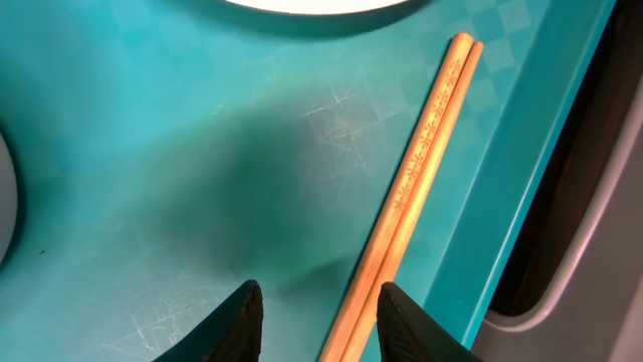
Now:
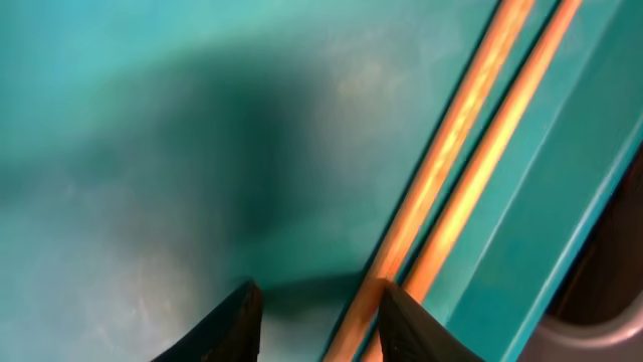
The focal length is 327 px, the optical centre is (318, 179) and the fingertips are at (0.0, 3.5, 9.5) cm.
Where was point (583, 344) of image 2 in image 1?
[515, 329]
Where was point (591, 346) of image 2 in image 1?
[520, 329]
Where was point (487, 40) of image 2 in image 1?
[428, 105]
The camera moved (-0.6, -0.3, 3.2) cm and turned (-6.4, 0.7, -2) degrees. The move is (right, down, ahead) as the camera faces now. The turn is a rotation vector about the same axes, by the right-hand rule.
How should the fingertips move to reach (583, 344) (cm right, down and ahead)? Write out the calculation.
Same point in image 1: (515, 329)
Lens distortion: small
With the camera's turn undone = (515, 329) rotated by (6.4, -0.7, 2) degrees = (497, 292)
Parallax in x = 497 − 583 = -86 px
Pixels from centre = 497 − 318 = 179 px
Depth = (focal length × move right − pixels from centre × move ahead) ÷ parallax = (327 × (-0.6) − 179 × 3.2) ÷ (-86) = (-196.2 − 572.8) ÷ (-86) = -769 ÷ (-86) = 8.9 cm
Right of the camera = (x − centre x) × depth ÷ focal length = (583 − 318) × 8.9 ÷ 327 = 7.2 cm
Down from the camera = (y − centre y) × depth ÷ focal length = (344 − 179) × 8.9 ÷ 327 = 4.5 cm
From the fingertips = (right, down, depth) − fingertips = (7.2, 4.5, 8.9) − (0.0, 3.5, 9.5) = (7.2, 1.0, -0.6) cm
Between the fingers? no
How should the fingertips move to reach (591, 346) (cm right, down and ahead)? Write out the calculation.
Same point in image 1: (520, 329)
Lens distortion: small
With the camera's turn undone = (520, 329) rotated by (6.4, -0.7, 2) degrees = (501, 292)
Parallax in x = 501 − 591 = -90 px
Pixels from centre = 501 − 318 = 183 px
Depth = (focal length × move right − pixels from centre × move ahead) ÷ parallax = (327 × (-0.6) − 183 × 3.2) ÷ (-90) = (-196.2 − 585.6) ÷ (-90) = -781.8 ÷ (-90) = 8.7 cm
Right of the camera = (x − centre x) × depth ÷ focal length = (591 − 318) × 8.7 ÷ 327 = 7.3 cm
Down from the camera = (y − centre y) × depth ÷ focal length = (346 − 179) × 8.7 ÷ 327 = 4.4 cm
From the fingertips = (right, down, depth) − fingertips = (7.3, 4.4, 8.7) − (0.0, 3.5, 9.5) = (7.3, 0.9, -0.8) cm
Between the fingers? no
